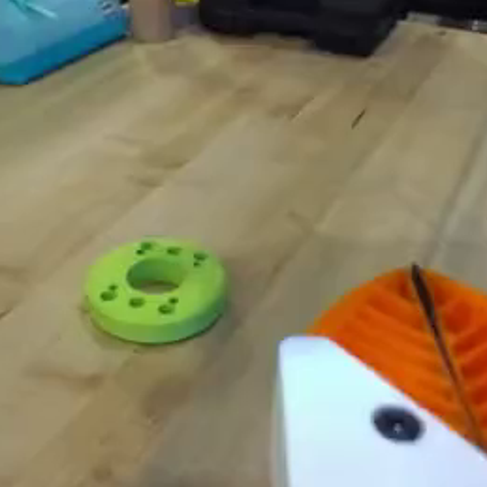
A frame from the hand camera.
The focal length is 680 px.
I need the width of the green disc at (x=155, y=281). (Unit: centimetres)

8.6cm

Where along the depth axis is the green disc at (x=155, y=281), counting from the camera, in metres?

0.447m

